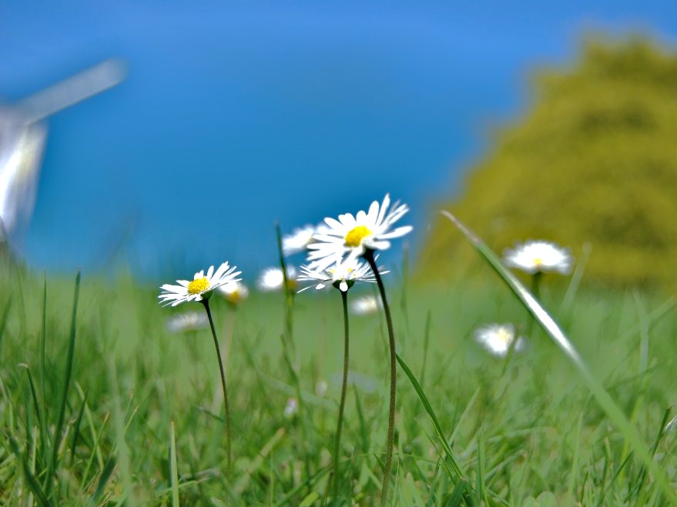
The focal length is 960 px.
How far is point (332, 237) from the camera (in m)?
0.23
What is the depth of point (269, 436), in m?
0.33
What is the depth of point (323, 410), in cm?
35.1
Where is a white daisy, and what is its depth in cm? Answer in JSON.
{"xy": [358, 233], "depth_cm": 22.4}
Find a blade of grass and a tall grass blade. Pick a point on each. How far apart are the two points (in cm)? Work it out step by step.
Blade of grass: at (65, 389), depth ~ 23.9 cm
Tall grass blade: at (580, 367), depth ~ 19.4 cm
Difference across the image ~ 12.0 cm
Depth difference = 23.9 - 19.4 = 4.5 cm
Total distance = sqrt(difference across the image**2 + depth difference**2) = sqrt(12.0**2 + 4.5**2) = 12.8 cm
